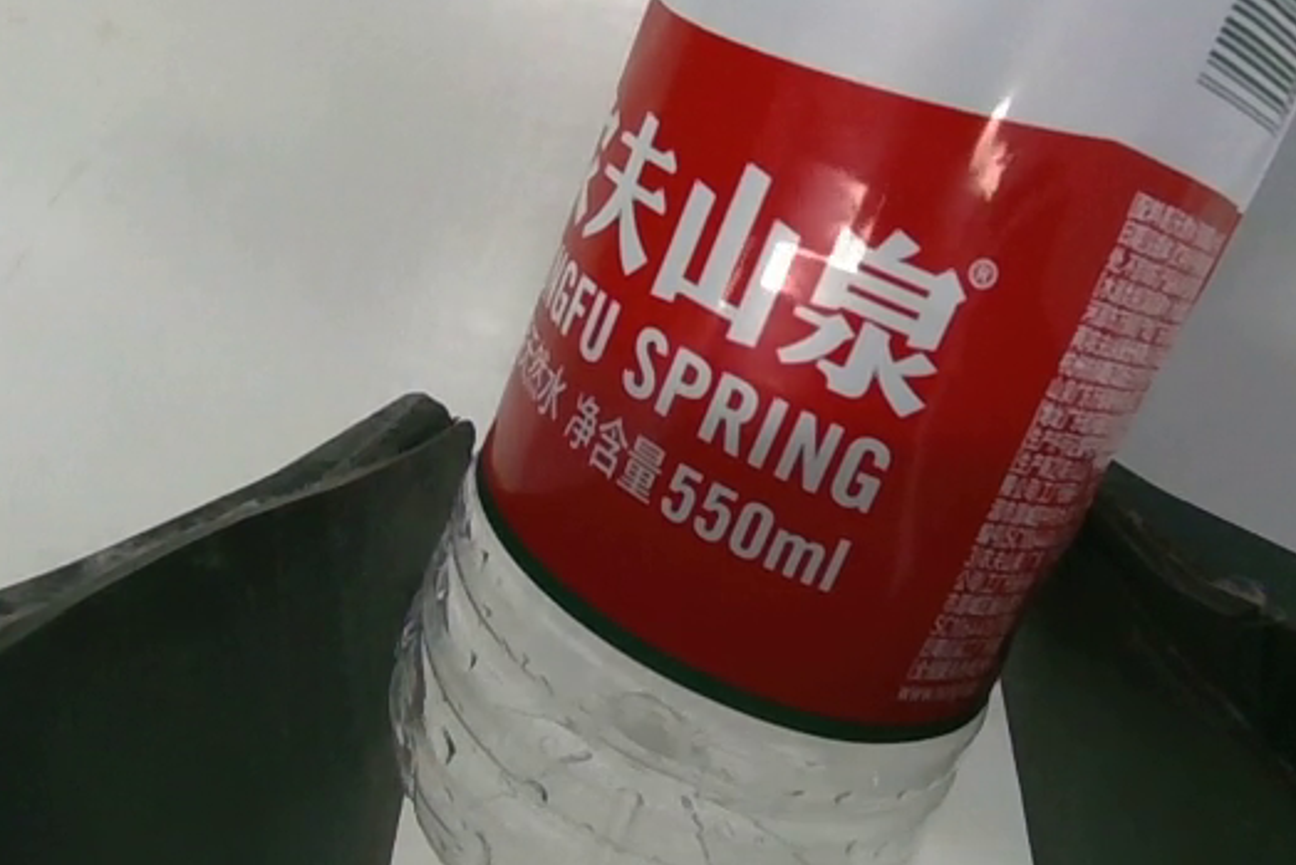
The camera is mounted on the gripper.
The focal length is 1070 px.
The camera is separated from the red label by 84 mm.
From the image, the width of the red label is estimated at 53 mm.
